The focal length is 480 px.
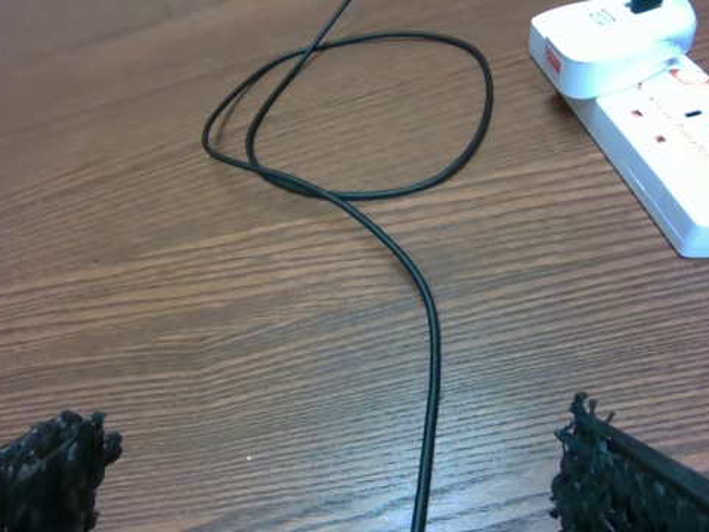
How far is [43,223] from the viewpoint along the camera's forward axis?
35.5 cm

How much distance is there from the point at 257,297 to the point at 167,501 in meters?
0.109

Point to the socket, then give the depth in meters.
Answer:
[674, 141], 0.237 meters

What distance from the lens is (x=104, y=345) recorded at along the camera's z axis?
27.1cm

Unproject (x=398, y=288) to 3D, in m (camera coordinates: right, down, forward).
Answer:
(0.023, 0.012, 0.251)

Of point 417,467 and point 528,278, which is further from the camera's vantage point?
point 528,278

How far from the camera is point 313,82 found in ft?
1.281

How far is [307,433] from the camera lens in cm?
21.5

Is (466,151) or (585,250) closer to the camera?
(585,250)

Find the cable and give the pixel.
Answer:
[430, 340]

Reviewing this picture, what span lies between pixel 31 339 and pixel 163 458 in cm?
13.4

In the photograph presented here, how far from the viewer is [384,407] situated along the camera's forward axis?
215 millimetres

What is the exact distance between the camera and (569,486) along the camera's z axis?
0.314ft

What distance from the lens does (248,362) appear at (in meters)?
0.244

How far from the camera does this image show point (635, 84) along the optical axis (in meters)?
0.266

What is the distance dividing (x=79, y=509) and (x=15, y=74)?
0.647 m

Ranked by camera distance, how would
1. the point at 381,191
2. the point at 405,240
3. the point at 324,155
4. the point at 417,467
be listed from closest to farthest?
the point at 417,467 → the point at 405,240 → the point at 381,191 → the point at 324,155

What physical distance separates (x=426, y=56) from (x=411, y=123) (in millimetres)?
82

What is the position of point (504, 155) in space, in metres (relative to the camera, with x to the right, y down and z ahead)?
(0.091, -0.067, 0.293)
